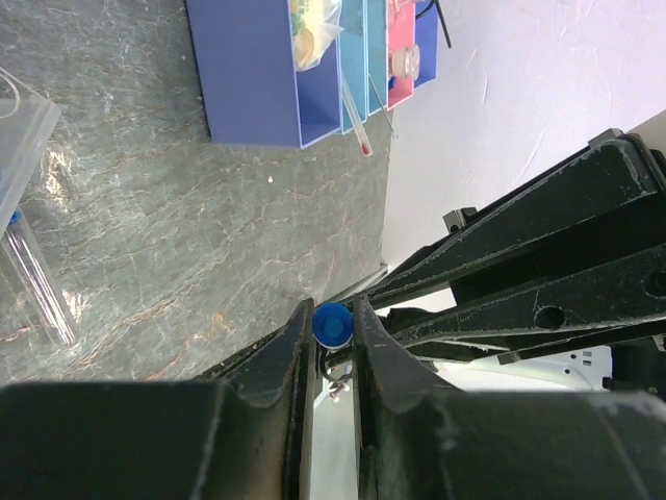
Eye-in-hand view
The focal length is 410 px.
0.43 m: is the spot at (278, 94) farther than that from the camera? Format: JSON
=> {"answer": false}
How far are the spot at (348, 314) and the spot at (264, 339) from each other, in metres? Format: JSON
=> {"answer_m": 0.281}
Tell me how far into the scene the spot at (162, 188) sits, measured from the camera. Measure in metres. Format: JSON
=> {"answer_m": 0.249}
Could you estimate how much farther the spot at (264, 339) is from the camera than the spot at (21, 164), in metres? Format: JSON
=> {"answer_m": 0.250}
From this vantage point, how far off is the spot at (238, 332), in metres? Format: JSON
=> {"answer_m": 0.352}
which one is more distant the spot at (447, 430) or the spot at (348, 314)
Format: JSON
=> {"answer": "spot at (348, 314)"}
